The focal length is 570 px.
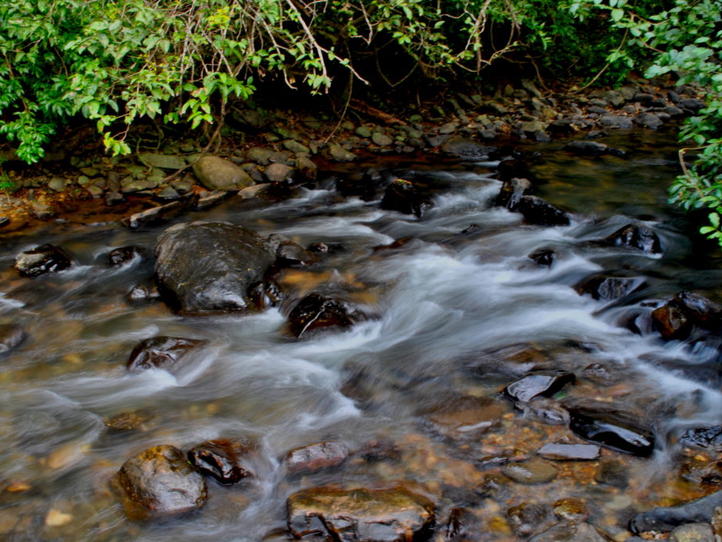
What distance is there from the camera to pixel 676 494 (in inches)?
121

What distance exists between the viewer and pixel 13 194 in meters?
7.99

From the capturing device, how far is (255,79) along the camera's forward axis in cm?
1102

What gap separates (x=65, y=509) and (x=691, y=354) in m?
4.40

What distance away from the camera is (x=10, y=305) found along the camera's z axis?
5.88 metres

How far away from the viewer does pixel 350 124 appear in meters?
11.2

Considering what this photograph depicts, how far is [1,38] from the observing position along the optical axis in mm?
6624

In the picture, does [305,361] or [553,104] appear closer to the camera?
[305,361]

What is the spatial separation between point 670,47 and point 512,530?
13.4 ft

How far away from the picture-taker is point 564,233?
7.03 meters

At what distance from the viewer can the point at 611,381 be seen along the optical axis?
162 inches

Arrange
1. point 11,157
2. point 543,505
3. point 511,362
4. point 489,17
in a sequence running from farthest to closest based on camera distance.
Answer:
point 489,17
point 11,157
point 511,362
point 543,505

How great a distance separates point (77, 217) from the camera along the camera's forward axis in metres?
7.83

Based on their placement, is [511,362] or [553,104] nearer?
[511,362]

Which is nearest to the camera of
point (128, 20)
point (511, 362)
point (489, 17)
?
point (511, 362)

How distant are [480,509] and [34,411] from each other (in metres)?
3.31

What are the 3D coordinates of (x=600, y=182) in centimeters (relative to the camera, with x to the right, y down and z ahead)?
(358, -133, 852)

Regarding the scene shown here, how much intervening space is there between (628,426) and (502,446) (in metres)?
0.79

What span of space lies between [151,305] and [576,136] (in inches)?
352

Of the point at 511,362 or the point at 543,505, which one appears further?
the point at 511,362

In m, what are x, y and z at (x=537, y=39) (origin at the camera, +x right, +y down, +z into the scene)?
(3.77, -4.95, 12.17)

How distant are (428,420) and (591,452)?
1030 mm

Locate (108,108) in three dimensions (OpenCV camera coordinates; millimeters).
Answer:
(-3689, -2382, 8349)
